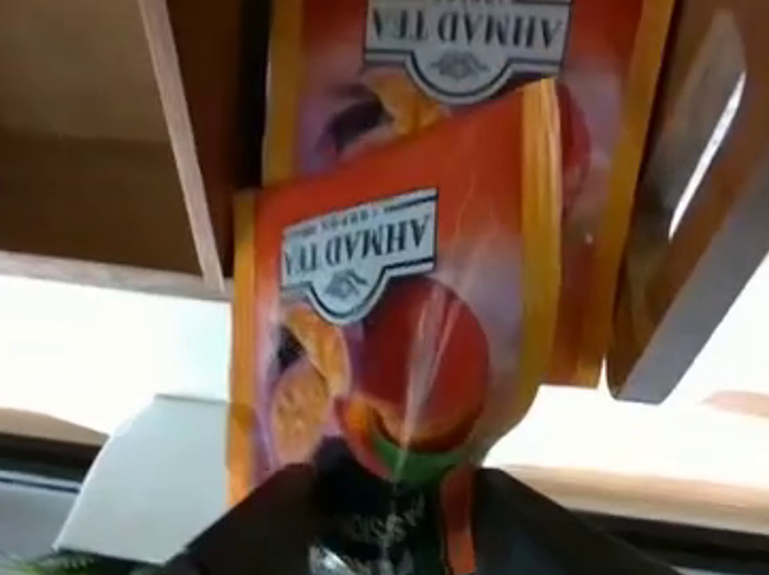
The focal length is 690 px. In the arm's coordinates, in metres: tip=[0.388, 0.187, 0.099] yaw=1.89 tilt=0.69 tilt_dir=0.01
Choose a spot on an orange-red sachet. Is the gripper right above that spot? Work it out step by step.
Orange-red sachet: pixel (388, 314)
Where the gripper would land: (405, 503)
Error right in the image ~ -0.008 m
Error up in the image ~ 0.025 m
Image right, in the arm's axes = (cos(yaw), sin(yaw)) = (cos(1.89), sin(1.89)) = (-0.314, 0.949)
Image up, in the arm's axes = (-sin(yaw), cos(yaw)) = (-0.949, -0.314)
Move = error right * image right + error up * image up = -0.008 * (-0.314, 0.949) + 0.025 * (-0.949, -0.314) = (-0.021, -0.015) m
Goal = tip + move = (0.388, 0.187) + (-0.021, -0.015) = (0.367, 0.172) m
Length of the move = sqrt((-0.021)**2 + (-0.015)**2) = 0.026 m
Lined up (within 0.02 m)? 0.026 >= 0.02, so no
